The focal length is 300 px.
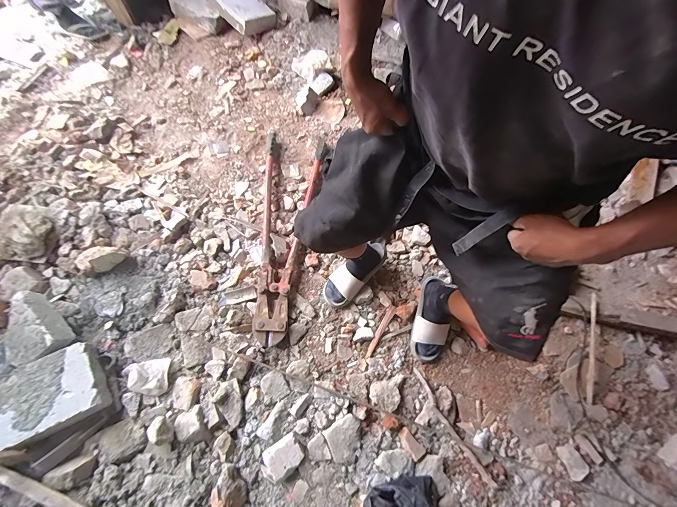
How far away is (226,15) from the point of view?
4.964 ft

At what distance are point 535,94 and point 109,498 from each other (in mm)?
1198

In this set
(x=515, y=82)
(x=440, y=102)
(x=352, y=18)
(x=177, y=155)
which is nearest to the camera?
(x=515, y=82)

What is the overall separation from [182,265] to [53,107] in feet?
3.467

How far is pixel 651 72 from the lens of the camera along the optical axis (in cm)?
16.8

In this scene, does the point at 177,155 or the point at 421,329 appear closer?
the point at 421,329

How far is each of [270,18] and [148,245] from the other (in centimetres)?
138.3

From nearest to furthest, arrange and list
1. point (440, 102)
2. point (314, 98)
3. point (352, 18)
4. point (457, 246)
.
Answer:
point (440, 102) → point (352, 18) → point (457, 246) → point (314, 98)

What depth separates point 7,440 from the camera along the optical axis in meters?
0.759

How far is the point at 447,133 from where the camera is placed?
1.113 feet

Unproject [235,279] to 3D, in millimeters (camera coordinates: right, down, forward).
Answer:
(-352, 90, 1029)

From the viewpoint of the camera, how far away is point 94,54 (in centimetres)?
151.7

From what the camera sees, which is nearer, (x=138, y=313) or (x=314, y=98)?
(x=138, y=313)

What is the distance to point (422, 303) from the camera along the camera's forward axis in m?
0.999

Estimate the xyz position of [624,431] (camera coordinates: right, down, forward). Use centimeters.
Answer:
(87.6, 54.6, 92.4)

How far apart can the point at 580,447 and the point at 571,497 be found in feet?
0.455

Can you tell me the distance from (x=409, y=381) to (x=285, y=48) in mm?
1656

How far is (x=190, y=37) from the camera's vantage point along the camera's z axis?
1.565 meters

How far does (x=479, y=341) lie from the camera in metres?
0.965

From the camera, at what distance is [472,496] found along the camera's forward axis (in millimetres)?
820

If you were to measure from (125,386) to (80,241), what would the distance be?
51.6cm

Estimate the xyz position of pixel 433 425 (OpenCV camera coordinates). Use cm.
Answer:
(27.7, 50.3, 88.0)

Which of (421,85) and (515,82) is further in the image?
(421,85)
